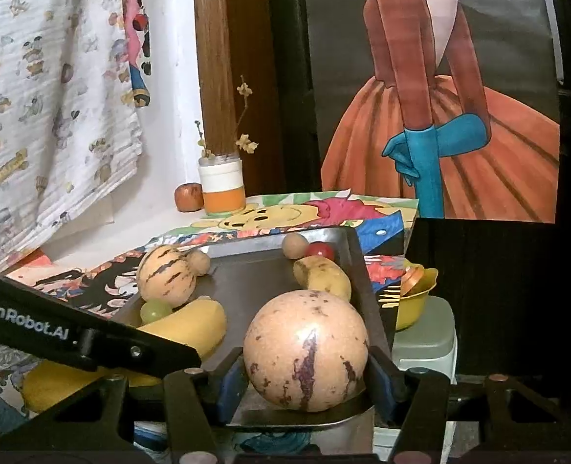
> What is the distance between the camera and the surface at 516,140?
The camera is 28.0 in from the surface at 516,140.
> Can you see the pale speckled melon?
yes
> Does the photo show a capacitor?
no
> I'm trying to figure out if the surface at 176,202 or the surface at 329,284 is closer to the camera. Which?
I'd say the surface at 329,284.
